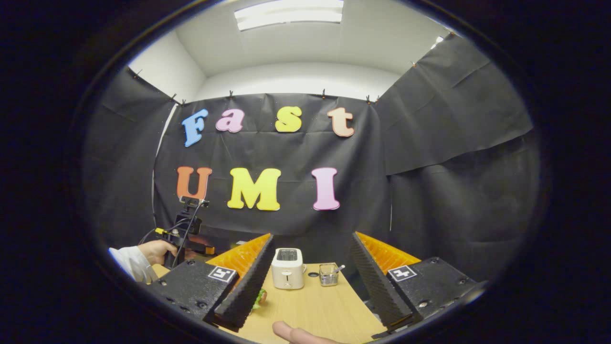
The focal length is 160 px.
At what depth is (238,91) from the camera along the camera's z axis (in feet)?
3.683

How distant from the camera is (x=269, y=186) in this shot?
97.3 centimetres

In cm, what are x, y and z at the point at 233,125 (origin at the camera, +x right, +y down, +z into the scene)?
(-57.2, -43.6, 102.8)

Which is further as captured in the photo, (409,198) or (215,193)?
(215,193)

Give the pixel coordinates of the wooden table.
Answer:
[310, 306]

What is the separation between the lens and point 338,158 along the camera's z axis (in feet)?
3.299

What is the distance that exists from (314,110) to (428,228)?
120.1 centimetres

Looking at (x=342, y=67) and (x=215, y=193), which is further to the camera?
(x=342, y=67)

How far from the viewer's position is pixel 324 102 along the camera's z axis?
1.149m

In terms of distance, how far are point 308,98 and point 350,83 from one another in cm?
83.0

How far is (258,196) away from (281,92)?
1.000 meters

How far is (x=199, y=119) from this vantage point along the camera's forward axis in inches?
40.32

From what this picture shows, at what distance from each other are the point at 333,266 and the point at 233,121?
4.212 feet

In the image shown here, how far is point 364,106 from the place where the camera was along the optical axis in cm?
111.4

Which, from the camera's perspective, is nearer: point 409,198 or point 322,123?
point 409,198

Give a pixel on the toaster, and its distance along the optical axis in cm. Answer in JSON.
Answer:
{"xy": [288, 268], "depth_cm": 47.2}

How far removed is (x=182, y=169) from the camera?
0.922 metres

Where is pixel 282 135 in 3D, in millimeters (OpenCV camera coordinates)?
(-178, -328, 1058)

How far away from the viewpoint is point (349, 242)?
2.854ft

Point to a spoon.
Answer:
(342,267)
